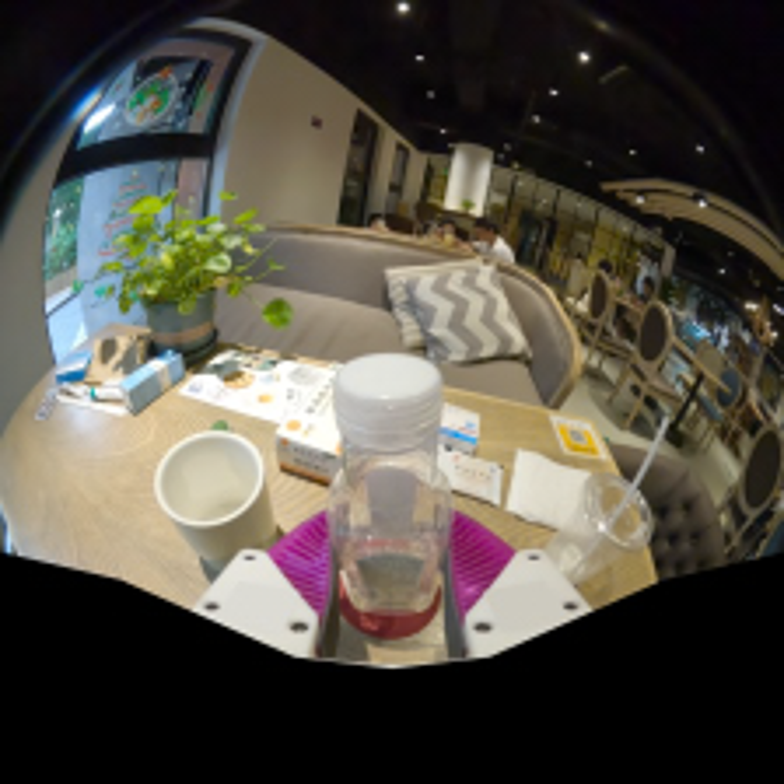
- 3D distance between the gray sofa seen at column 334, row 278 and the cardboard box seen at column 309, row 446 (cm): 119.8
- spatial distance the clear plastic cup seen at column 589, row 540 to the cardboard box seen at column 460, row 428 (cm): 22.4
